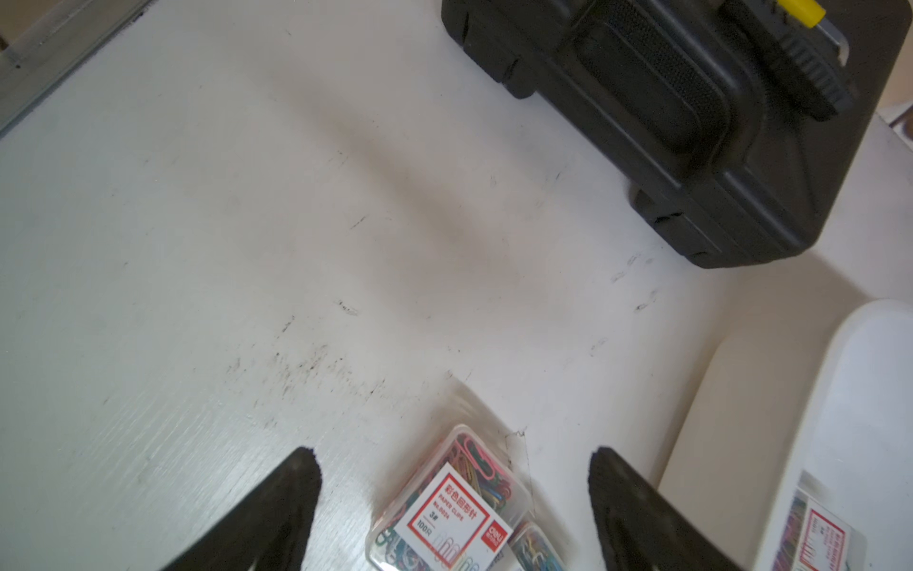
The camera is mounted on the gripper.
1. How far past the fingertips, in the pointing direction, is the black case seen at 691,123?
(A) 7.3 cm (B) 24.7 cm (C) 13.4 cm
(C)
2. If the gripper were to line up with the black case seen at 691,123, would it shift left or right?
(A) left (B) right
(B)
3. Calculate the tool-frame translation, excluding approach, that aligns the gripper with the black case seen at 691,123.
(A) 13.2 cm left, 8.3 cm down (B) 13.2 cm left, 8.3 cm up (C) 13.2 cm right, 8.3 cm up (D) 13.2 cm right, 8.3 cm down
(C)
